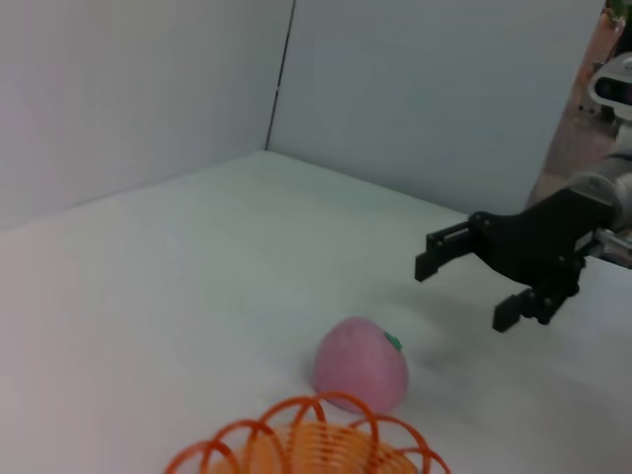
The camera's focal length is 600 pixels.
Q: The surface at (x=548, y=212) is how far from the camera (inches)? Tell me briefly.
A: In camera coordinates, the surface at (x=548, y=212) has a depth of 16.0 inches.
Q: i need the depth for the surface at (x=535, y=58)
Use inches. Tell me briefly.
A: Measured from the camera, the surface at (x=535, y=58) is 29.5 inches away.
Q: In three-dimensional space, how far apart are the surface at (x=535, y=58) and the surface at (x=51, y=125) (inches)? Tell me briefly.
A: The surface at (x=51, y=125) lies at a distance from the surface at (x=535, y=58) of about 22.2 inches.
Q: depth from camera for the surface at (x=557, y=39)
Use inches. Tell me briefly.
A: Seen from the camera, the surface at (x=557, y=39) lies at a depth of 28.9 inches.
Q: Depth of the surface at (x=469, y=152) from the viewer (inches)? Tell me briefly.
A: From the lens, the surface at (x=469, y=152) is about 31.9 inches away.
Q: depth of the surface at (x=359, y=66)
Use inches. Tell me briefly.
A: From where the picture was taken, the surface at (x=359, y=66) is about 32.6 inches away.
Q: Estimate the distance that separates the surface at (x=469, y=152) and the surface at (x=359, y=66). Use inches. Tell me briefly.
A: The estimated distance from the surface at (x=359, y=66) to the surface at (x=469, y=152) is 7.5 inches.
